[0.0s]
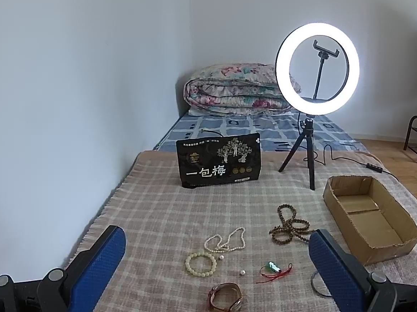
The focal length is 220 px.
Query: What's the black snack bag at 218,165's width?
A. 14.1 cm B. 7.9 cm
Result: A
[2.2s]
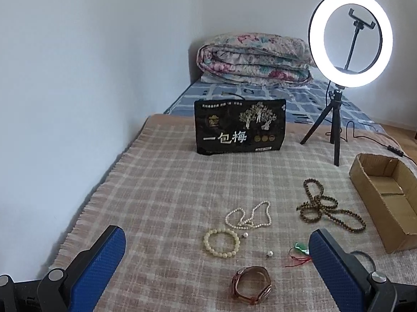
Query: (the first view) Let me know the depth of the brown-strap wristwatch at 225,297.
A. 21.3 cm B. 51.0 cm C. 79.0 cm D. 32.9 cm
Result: D
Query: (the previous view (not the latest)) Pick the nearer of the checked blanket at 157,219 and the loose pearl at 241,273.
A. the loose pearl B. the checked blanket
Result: A
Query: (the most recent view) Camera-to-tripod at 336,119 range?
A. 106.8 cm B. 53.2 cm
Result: B
